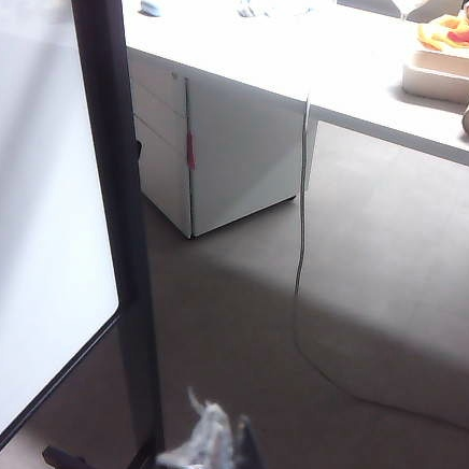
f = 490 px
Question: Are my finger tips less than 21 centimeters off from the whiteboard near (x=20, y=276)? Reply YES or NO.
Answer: NO

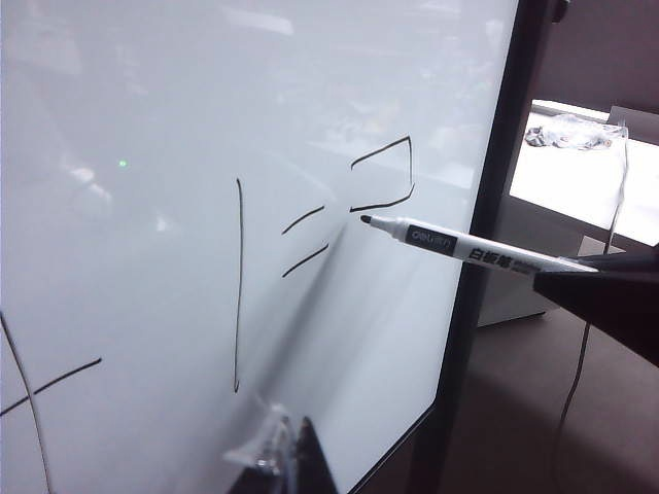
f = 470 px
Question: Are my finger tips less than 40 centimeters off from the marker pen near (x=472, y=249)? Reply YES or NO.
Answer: YES

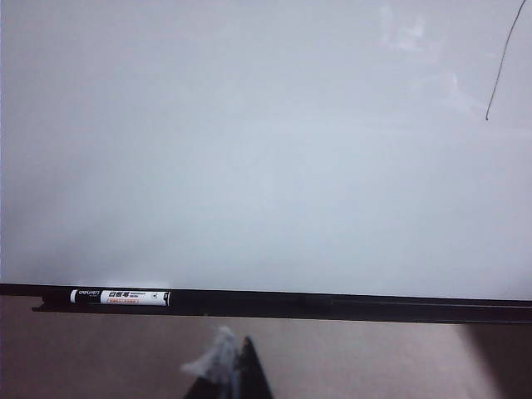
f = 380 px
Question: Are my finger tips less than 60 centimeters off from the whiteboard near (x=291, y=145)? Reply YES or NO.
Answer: YES

